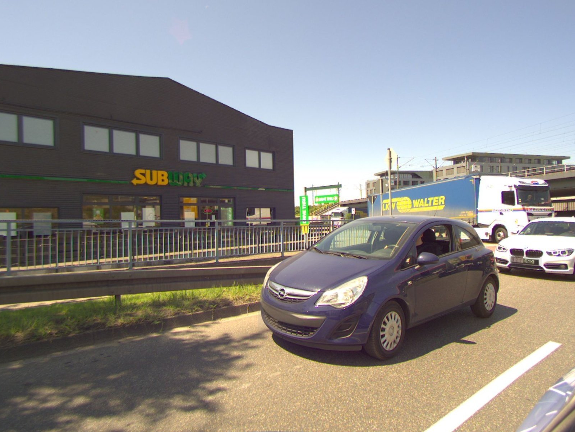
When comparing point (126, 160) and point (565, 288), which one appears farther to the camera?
point (126, 160)

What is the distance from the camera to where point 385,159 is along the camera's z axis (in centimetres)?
958

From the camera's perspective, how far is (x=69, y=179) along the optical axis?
558 inches

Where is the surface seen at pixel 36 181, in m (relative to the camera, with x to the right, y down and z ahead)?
(-9.73, -1.26, 13.44)

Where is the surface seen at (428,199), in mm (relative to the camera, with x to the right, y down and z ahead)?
(10532, -1194, 27058)

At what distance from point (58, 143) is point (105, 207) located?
357 cm

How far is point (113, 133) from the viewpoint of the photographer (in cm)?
1566

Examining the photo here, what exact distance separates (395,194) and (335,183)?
14468 millimetres

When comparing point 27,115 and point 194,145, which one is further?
point 194,145

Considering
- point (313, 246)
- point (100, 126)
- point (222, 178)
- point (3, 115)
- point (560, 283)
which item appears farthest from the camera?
point (222, 178)

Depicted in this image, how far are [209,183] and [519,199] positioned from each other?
16.9 m

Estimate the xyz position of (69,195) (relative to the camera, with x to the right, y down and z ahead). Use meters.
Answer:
(-8.88, -0.79, 14.19)

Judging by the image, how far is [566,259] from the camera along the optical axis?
8.38m

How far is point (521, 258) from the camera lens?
9.00m

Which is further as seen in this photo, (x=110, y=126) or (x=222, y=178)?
(x=222, y=178)

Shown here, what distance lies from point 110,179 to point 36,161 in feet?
9.17

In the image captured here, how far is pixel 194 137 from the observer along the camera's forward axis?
18507 mm

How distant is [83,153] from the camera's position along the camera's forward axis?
14640mm

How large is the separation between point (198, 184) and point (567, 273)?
15173mm

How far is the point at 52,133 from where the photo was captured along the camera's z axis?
13.9 meters

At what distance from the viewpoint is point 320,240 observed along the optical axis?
5155 millimetres

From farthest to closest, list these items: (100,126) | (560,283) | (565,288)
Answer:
(100,126)
(560,283)
(565,288)

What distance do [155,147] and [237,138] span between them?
5.10m
